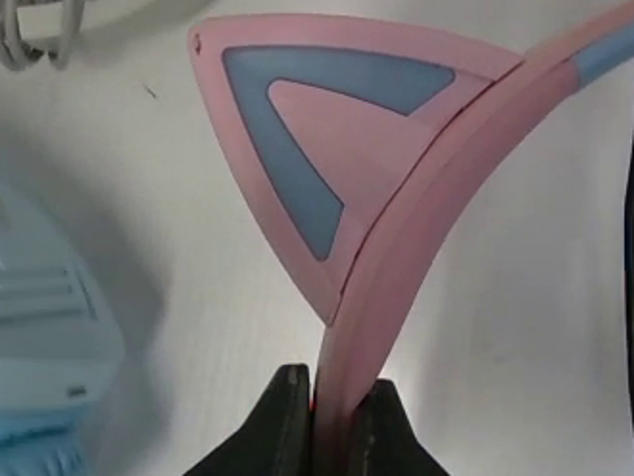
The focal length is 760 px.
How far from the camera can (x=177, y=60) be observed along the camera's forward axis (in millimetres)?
284

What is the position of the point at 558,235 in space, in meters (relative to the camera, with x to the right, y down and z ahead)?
(0.086, -0.001, 0.265)

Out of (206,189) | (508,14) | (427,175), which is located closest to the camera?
(427,175)

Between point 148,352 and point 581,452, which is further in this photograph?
point 148,352

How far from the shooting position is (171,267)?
0.943 ft

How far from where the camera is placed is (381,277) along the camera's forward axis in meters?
0.121

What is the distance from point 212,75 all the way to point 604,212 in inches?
7.14

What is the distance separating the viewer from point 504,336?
269 mm

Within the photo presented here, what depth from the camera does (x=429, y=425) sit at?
275 mm

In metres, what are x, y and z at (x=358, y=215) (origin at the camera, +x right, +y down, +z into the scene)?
(0.007, -0.003, 0.125)

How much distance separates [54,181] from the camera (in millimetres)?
293

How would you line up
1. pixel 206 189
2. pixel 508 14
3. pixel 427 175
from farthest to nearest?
pixel 206 189 > pixel 508 14 > pixel 427 175

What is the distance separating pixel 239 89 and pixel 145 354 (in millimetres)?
187

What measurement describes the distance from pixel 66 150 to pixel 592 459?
0.227m

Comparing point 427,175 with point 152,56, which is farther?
point 152,56

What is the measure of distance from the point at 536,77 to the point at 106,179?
205 millimetres

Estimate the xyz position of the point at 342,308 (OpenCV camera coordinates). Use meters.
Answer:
(0.004, 0.012, 0.123)

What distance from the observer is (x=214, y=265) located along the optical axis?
0.285 metres

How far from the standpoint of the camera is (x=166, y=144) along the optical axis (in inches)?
11.24

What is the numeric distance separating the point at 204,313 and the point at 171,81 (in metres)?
0.086

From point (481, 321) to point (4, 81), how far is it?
197mm

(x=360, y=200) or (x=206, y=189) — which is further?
(x=206, y=189)

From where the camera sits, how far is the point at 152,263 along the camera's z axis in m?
0.289
